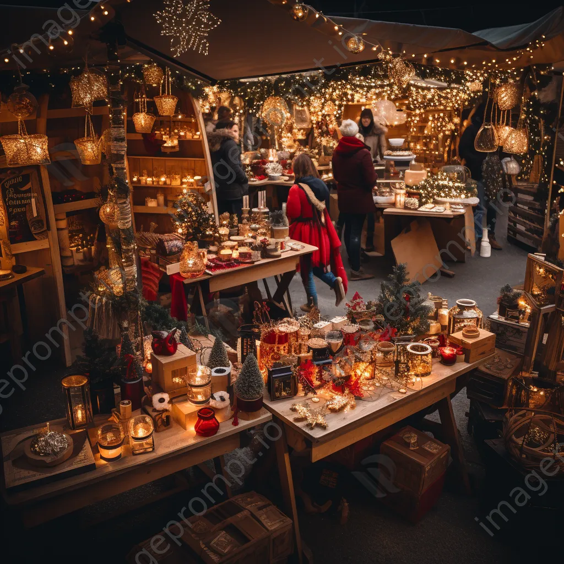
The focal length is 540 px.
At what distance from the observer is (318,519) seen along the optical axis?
302 cm

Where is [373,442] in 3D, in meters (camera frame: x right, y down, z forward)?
(0.54, 0.95, 3.21)

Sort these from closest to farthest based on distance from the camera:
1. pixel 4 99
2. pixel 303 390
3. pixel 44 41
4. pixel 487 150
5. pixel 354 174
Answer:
pixel 44 41, pixel 303 390, pixel 4 99, pixel 487 150, pixel 354 174

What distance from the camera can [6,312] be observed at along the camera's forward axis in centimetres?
446

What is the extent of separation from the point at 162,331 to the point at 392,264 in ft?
16.8

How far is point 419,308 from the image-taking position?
3195 millimetres

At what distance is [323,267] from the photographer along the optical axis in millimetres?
5695

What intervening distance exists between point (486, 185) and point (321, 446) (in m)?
6.28

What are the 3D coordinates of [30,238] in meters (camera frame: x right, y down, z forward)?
(-2.08, -0.36, 4.47)

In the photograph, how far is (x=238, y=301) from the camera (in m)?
6.07

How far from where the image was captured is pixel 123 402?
2447mm

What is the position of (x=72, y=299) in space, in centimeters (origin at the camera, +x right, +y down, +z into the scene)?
(-212, 18, 550)

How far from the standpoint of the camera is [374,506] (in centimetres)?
310

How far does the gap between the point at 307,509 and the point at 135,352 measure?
1305 mm

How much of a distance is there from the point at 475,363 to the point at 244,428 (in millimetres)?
1426

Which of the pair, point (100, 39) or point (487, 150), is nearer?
point (100, 39)

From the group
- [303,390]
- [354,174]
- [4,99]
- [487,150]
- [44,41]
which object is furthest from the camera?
[354,174]

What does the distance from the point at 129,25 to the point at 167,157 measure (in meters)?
2.68

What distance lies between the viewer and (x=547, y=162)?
6.29 meters

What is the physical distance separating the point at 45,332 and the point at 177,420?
2764mm

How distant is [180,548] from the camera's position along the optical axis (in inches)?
93.4

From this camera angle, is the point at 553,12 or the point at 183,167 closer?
the point at 553,12
